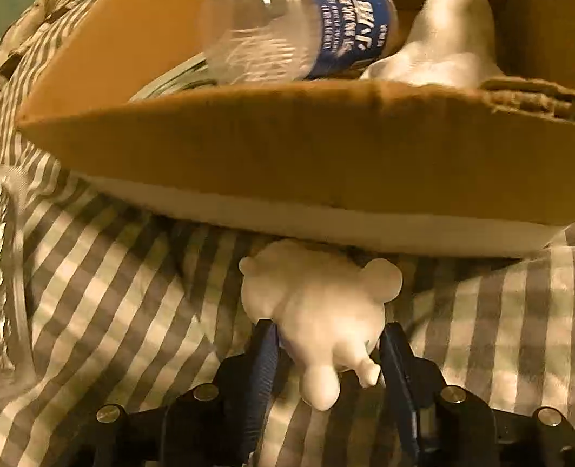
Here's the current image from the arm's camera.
**Check which of the spot at pixel (533,252) and the spot at pixel (302,100) is farther from the camera.**
spot at pixel (533,252)

**Check which of the spot at pixel (523,31) and the spot at pixel (546,219) is farther from the camera.**
spot at pixel (523,31)

**Check which of the spot at pixel (230,325) and the spot at pixel (344,231) is farther from the camera.**
spot at pixel (230,325)

**Distance of the spot at pixel (574,380) from the lens in mm? No need to be exact. Number only.**
67

**If you measured straight from the spot at pixel (302,100) to the spot at pixel (344,231) with a ruler, what would you get in mm? No need to be exact. Number only.**
59

**how far is it the spot at pixel (533,252) to the spot at pixel (574,380)
Answer in mm. No need to be exact. Number only.**
48

